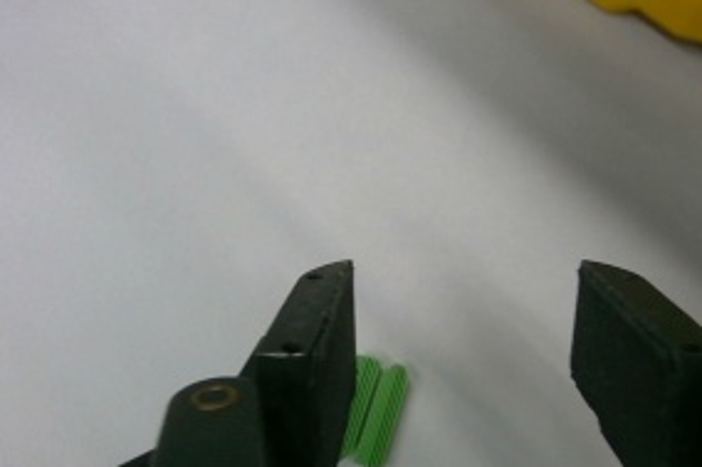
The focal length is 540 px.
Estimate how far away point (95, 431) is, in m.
0.134
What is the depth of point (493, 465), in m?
0.129
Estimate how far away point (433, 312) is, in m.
0.142
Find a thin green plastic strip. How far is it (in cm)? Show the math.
Pixel: (389, 399)
Opposite edges: (369, 464), (398, 367)
Apparent span = √((398 - 369)² + (464 - 367)²) = 101 px
Actual span ≈ 2.4 cm
Distance from the camera = focal length · actual span / apparent span = 540 · 2.4 / 101 = 12.8 cm
